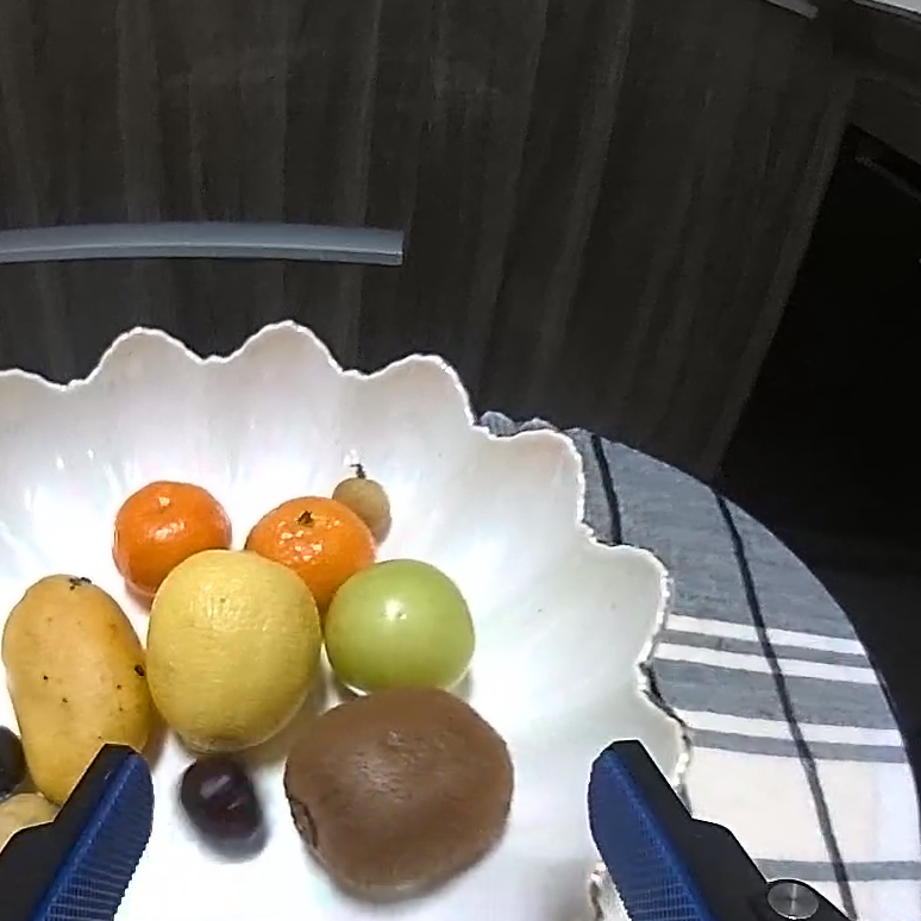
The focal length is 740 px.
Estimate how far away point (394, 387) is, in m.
0.284
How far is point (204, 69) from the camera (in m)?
0.534
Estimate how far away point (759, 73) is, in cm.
49.6
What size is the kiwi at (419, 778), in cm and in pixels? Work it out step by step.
Physical size ≈ 6.0 cm
Opposite edges: (302, 838), (501, 738)
Size in the image = sqrt((501 - 302)^2 + (838 - 738)^2) = 223 px
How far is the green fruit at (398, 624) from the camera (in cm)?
22.5
